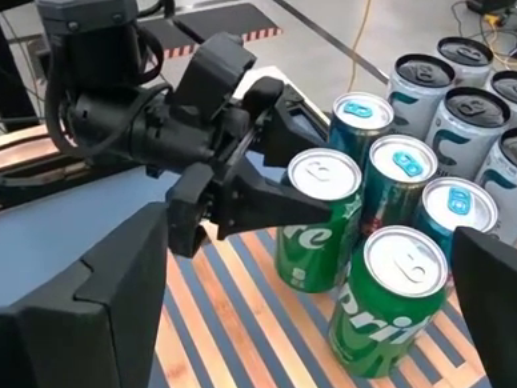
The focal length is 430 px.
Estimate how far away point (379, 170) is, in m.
0.325
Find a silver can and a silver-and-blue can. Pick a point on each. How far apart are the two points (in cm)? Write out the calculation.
Silver can: pixel (424, 75), depth ≈ 38.0 cm
Silver-and-blue can: pixel (361, 122), depth ≈ 36.0 cm
Gap in the image plane ≈ 7.3 cm
Depth gap = 38.0 - 36.0 = 2.0 cm
Total distance = sqrt(gap in the image plane^2 + depth gap^2) = sqrt(7.3^2 + 2.0^2) = 7.6 cm
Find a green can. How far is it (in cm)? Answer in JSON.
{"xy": [315, 248], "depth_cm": 34.2}
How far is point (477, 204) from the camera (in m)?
0.302
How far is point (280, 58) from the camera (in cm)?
254.4
